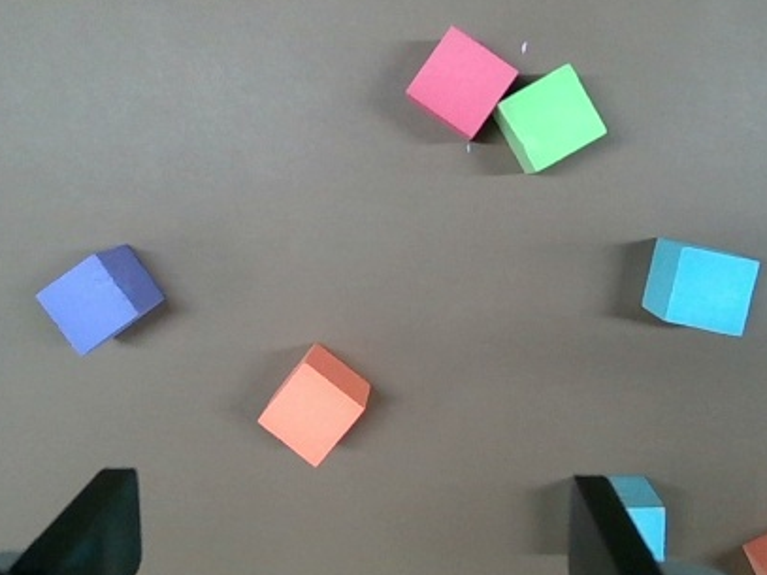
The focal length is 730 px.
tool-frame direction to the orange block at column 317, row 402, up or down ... down
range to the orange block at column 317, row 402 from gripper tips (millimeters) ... 410
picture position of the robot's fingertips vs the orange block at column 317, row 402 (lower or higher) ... lower
